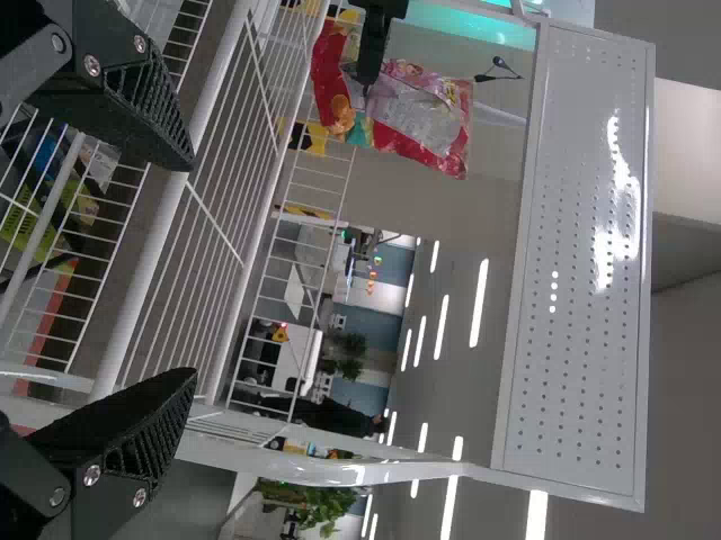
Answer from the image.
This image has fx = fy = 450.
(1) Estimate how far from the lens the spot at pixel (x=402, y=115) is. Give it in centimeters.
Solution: 53.3 centimeters
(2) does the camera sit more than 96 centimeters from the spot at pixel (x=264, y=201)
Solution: No
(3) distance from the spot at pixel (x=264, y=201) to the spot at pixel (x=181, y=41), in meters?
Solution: 0.328 meters
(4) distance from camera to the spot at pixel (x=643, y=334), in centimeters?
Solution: 58.3 centimeters
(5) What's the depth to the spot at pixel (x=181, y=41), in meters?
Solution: 0.693 meters
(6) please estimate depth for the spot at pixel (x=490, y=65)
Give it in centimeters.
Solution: 191.0 centimeters
